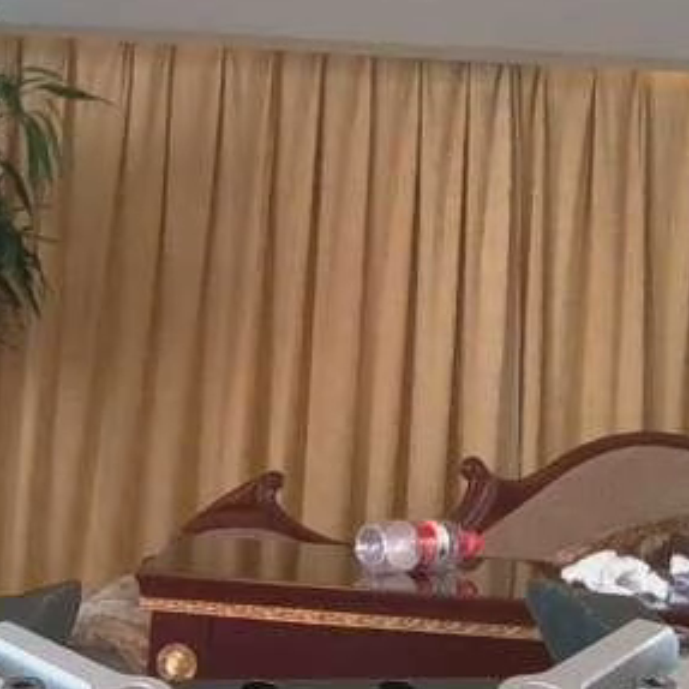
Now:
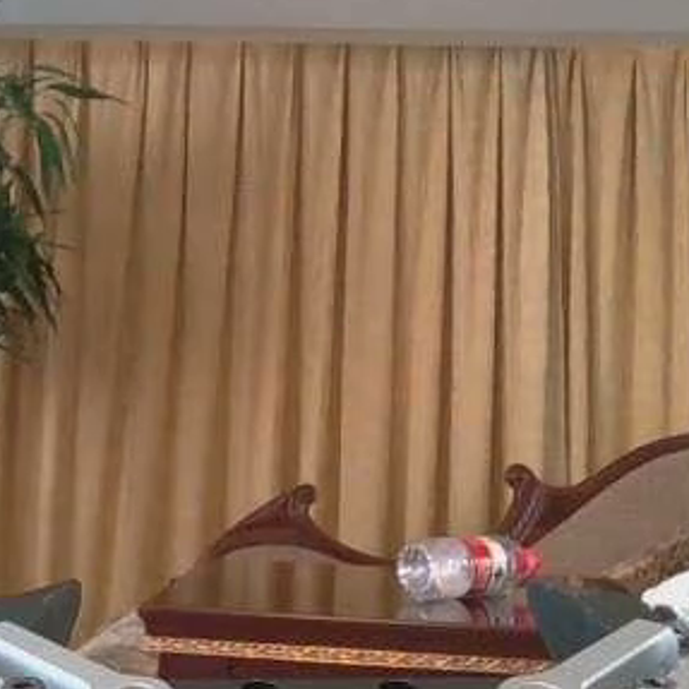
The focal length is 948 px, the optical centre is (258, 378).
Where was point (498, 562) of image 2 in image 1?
[441, 542]
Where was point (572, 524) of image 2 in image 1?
[520, 513]
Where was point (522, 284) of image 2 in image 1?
[482, 287]
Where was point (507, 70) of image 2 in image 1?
[475, 84]
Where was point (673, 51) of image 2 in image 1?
[631, 72]
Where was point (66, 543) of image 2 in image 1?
[43, 520]
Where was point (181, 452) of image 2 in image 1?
[155, 438]
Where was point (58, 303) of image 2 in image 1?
[42, 293]
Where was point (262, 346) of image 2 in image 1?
[236, 339]
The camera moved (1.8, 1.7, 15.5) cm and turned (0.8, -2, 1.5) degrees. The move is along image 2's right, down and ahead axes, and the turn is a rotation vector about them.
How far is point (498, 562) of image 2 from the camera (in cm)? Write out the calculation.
In image 1: (441, 542)
Lens distortion: small
With the camera's turn undone = (441, 542) rotated by (-0.8, 2, -1.5) degrees = (481, 552)
Parallax in x = 481 − 498 = -17 px
Pixels from centre = 481 − 258 = 223 px
Depth = (focal length × move right − pixels from centre × move ahead) / parallax = (948 × 1.8 − 223 × 15.5) / (-17) = (1706.4 − 3456.5) / (-17) = -1750.1 / (-17) = 102.9 cm
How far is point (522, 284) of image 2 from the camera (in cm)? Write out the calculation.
In image 1: (482, 287)
Lens distortion: small
With the camera's turn undone = (482, 287) rotated by (-0.8, 2, -1.5) degrees = (515, 293)
Parallax in y = 293 − 284 = 9 px, too small to triangulate
Depth by eye ≈ 295.1 cm
